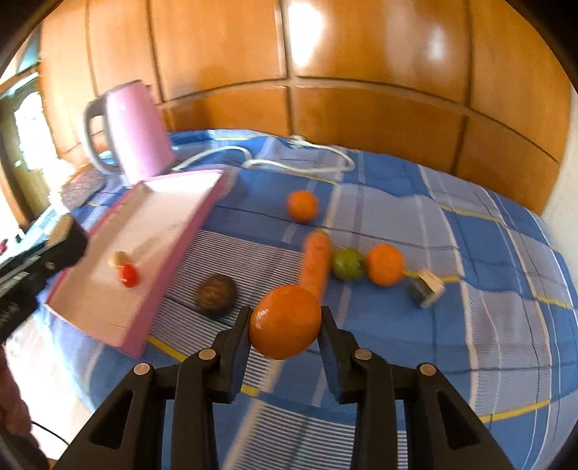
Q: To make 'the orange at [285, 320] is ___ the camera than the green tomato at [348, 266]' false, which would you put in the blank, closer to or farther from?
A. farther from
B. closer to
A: A.
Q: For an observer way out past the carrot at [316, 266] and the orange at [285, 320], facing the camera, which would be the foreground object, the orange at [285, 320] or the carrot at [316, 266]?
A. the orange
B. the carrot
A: B.
